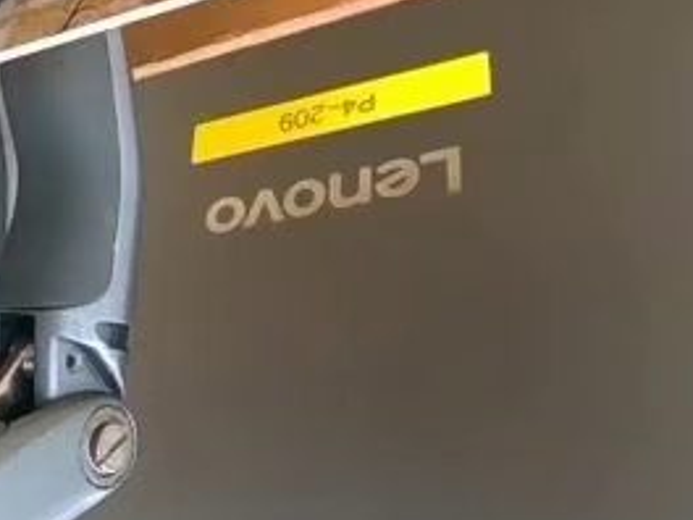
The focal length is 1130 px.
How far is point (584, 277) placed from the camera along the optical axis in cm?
20.8

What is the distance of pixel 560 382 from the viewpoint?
201 millimetres

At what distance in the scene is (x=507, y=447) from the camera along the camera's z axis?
0.654 feet

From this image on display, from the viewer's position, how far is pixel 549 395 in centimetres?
20.1

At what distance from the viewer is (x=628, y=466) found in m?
0.191
